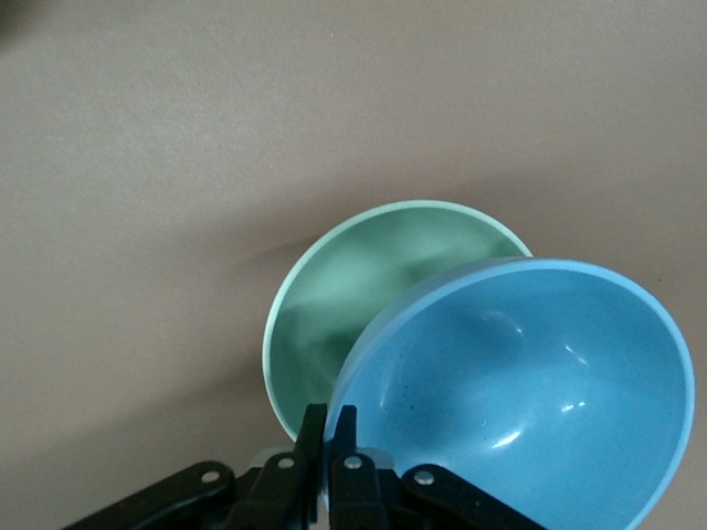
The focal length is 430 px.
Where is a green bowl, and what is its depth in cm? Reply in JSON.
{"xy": [343, 298], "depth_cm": 21.6}
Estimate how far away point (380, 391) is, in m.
0.178
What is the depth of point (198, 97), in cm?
20.0
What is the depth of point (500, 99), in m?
0.223
